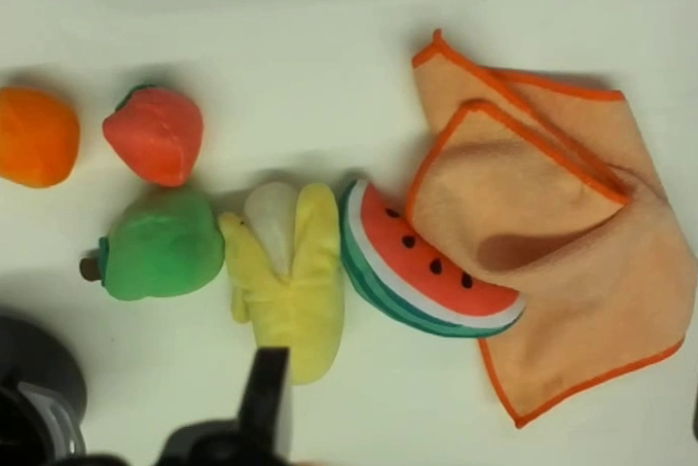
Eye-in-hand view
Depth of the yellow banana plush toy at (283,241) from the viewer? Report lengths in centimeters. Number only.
43.4
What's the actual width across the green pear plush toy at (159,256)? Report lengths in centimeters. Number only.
7.8
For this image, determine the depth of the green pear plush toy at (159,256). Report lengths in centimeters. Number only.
41.9
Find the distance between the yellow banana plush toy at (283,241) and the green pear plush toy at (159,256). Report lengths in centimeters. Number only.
7.0
